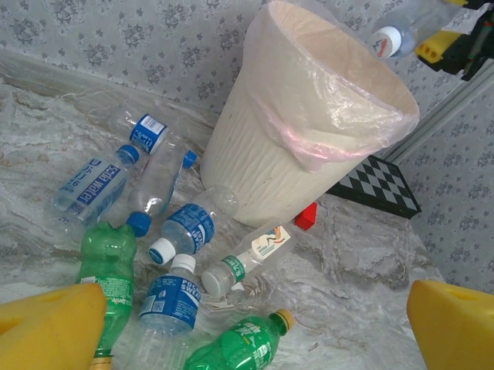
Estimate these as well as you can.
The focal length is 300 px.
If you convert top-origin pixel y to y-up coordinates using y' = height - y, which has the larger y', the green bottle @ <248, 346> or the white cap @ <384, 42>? the white cap
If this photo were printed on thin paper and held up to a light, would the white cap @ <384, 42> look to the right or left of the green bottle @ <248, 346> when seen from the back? left
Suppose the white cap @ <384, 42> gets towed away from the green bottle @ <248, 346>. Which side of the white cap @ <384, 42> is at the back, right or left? left
